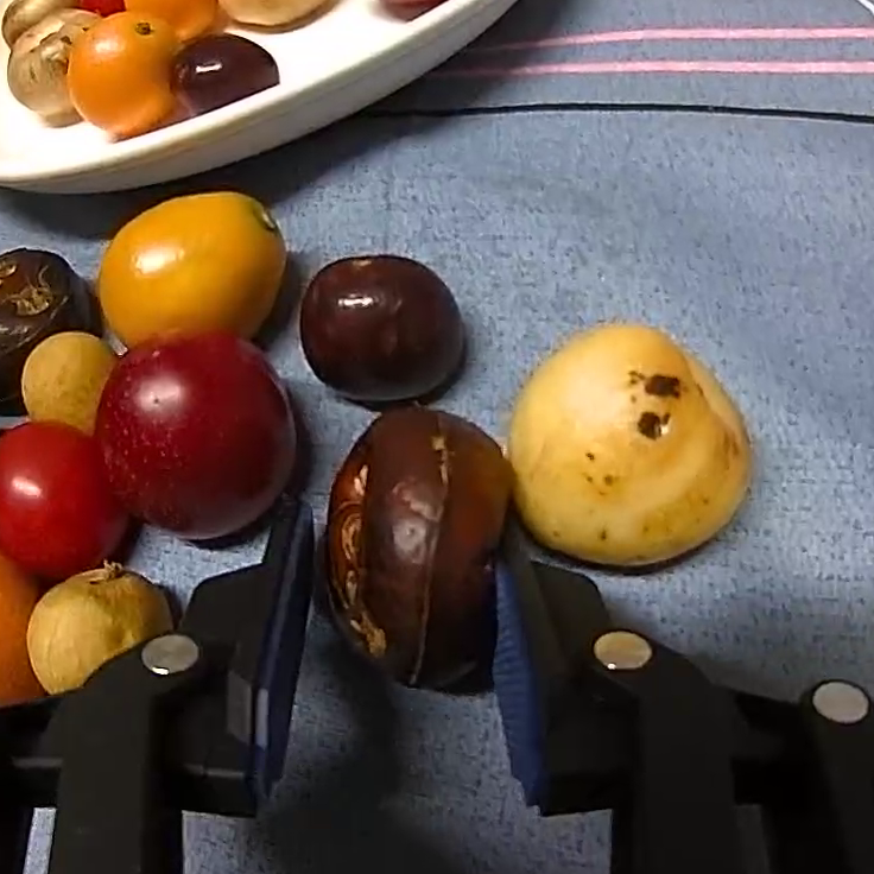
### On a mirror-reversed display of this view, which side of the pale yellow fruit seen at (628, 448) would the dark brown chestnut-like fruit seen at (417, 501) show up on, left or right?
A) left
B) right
B

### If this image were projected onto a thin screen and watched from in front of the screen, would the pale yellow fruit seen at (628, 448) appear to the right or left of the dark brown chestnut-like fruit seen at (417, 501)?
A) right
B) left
A

